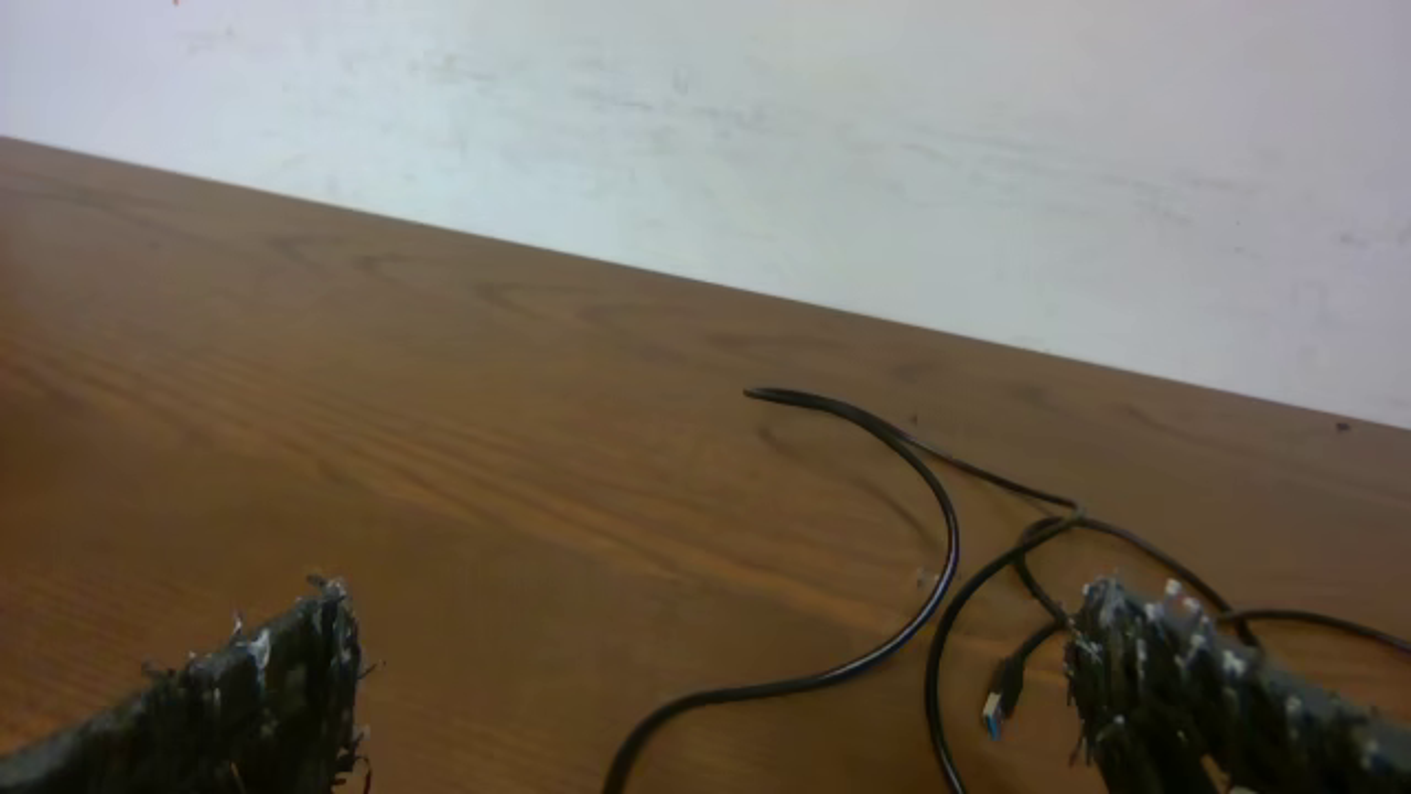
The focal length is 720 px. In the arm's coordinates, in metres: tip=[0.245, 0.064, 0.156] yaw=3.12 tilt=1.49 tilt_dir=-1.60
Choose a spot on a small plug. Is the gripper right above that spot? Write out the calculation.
Small plug: pixel (1006, 682)
Where the gripper would land: below the picture
Error right in the picture ~ 0.143 m
Error up in the picture ~ 0.135 m
Picture right, in the arm's axes = (cos(yaw), sin(yaw)) = (cos(3.12), sin(3.12)) = (-1.000, 0.022)
Picture up, in the arm's axes = (-sin(yaw), cos(yaw)) = (-0.022, -1.000)
Move = error right * picture right + error up * picture up = 0.143 * (-1.000, 0.022) + 0.135 * (-0.022, -1.000) = (-0.146, -0.132) m
New position = tip + move = (0.245, 0.064) + (-0.146, -0.132) = (0.099, -0.068) m
Length of the move = sqrt((-0.146)**2 + (-0.132)**2) = 0.197 m
Lined up (within 0.02 m)? 0.197 >= 0.02, so no
